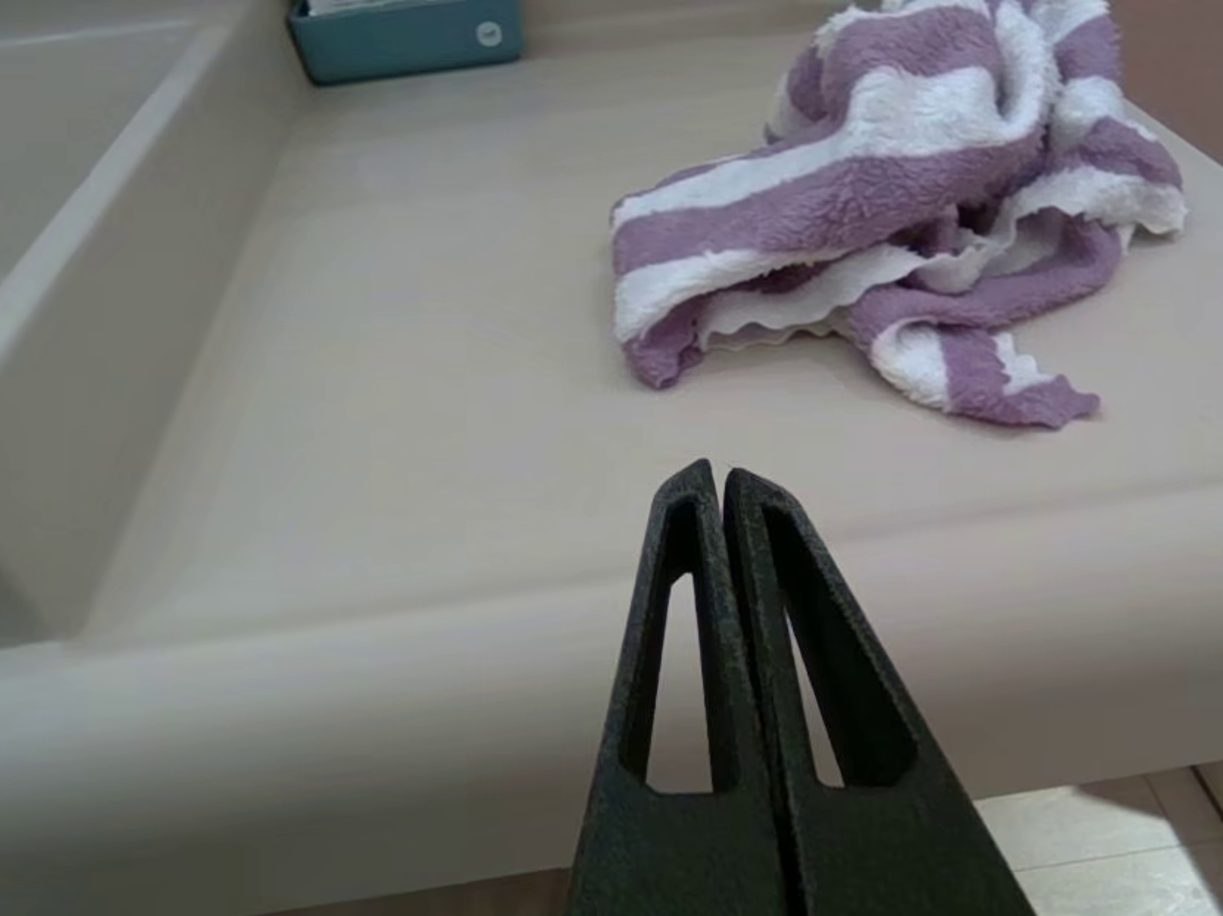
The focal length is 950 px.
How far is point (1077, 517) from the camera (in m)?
0.23
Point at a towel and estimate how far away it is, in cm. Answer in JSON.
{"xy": [892, 221], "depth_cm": 26.3}
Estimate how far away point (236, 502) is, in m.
0.25
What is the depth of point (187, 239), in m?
0.31
